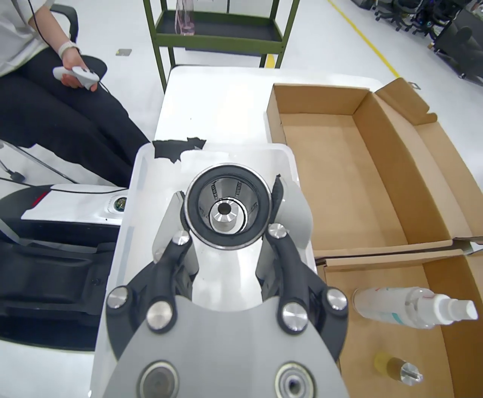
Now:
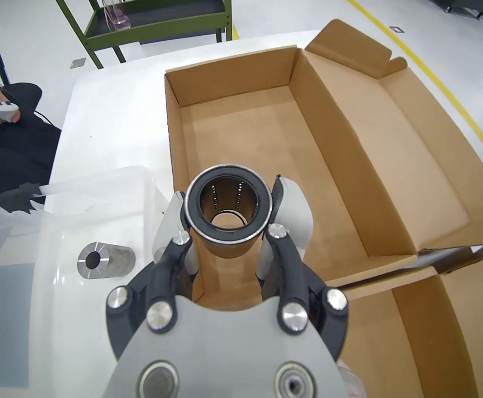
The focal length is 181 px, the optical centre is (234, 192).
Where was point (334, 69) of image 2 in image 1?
[392, 112]
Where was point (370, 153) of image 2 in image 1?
[422, 172]
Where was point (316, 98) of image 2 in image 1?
[380, 129]
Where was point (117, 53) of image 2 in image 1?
[170, 53]
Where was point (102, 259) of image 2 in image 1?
[234, 209]
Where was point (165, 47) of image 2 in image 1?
[208, 58]
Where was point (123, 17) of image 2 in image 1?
[190, 24]
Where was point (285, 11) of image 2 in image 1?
[319, 51]
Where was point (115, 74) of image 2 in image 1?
[209, 74]
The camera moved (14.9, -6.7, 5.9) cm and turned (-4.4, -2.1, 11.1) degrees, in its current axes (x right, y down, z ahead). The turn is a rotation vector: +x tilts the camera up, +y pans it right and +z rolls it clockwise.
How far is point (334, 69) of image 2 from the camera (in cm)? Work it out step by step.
Same point in image 1: (392, 112)
Lens distortion: too large to triangulate
Depth by eye ≈ 26.4 cm
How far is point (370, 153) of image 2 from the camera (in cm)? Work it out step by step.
Same point in image 1: (422, 172)
Lens distortion: too large to triangulate
Depth by eye ≈ 18.6 cm
